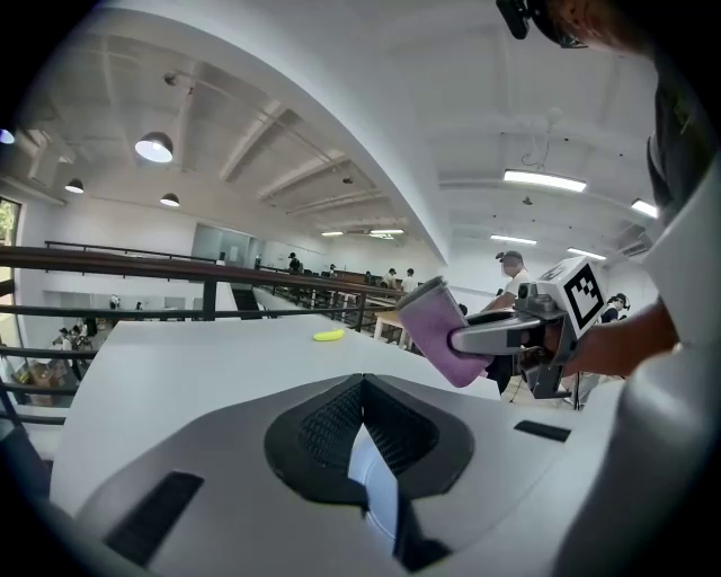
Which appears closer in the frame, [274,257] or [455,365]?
[455,365]

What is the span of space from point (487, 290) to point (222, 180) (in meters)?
9.244

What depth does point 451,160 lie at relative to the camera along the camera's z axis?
8.455 ft

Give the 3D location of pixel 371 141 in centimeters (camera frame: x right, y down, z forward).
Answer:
(9.7, -139.5, 128.8)

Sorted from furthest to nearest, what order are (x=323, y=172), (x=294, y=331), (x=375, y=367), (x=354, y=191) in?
(x=354, y=191) → (x=323, y=172) → (x=294, y=331) → (x=375, y=367)

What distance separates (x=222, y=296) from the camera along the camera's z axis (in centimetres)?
310.4

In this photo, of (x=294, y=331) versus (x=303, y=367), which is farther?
(x=294, y=331)

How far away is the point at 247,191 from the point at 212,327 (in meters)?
6.552

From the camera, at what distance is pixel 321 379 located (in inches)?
16.72

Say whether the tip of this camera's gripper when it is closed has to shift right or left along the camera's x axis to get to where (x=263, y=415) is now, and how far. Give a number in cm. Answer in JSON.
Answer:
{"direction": "left", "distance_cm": 4.7}

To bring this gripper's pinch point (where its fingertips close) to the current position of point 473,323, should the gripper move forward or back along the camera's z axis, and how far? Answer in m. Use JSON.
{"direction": "forward", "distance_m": 0.092}

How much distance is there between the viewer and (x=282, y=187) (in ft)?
14.546

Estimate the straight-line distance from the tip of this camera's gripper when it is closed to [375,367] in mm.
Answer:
483

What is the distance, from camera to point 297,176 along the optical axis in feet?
12.698

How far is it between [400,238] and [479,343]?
6.020 metres

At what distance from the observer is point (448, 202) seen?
12.388 ft

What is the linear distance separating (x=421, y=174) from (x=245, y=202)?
571.6 cm

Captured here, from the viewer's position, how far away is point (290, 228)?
5.834 metres

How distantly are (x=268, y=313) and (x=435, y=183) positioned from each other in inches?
148.57

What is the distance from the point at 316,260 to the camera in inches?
236.03

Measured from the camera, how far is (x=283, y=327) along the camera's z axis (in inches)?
29.64

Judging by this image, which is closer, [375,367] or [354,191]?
[375,367]

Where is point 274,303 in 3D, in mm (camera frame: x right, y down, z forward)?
(-2573, 385, 4749)

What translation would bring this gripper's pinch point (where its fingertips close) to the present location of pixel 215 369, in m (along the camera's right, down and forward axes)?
(-0.372, 0.144, 0.219)

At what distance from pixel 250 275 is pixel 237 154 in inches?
187.38

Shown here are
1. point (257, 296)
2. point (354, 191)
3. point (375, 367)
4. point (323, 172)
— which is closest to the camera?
point (375, 367)

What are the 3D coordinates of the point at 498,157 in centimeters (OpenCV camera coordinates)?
(244.8, -238.2, 205.9)
